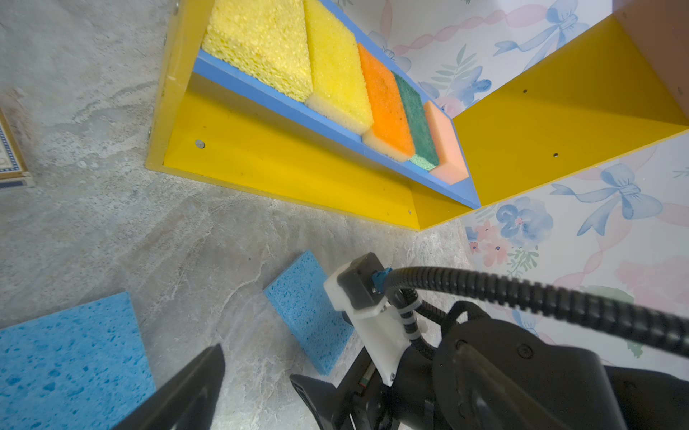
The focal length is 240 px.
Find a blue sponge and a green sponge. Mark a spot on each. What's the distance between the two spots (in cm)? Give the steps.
Blue sponge: at (295, 293), depth: about 28.3 cm
Green sponge: at (427, 160), depth: about 30.9 cm
Difference in the image plane: about 22.4 cm
Depth difference = 30.9 - 28.3 = 2.6 cm
Total distance = sqrt(difference in the image plane^2 + depth difference^2) = sqrt(22.4^2 + 2.6^2) = 22.6 cm
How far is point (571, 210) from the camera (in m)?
0.67
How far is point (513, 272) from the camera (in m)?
0.73
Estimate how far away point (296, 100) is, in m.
0.19
